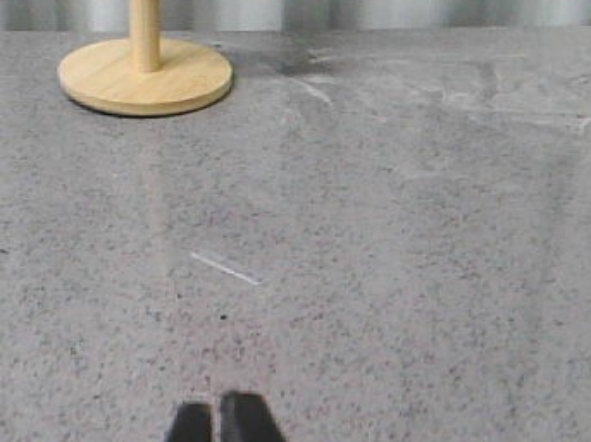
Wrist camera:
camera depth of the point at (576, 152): 54.1 cm
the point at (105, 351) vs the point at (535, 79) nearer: The point at (105, 351)
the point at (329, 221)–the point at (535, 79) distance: 26.6 cm
